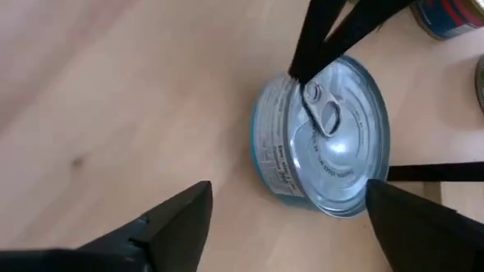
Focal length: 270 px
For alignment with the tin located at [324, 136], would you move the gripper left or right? right
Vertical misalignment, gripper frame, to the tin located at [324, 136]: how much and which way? 1.4 cm up
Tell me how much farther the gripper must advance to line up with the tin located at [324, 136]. about 3.2 cm
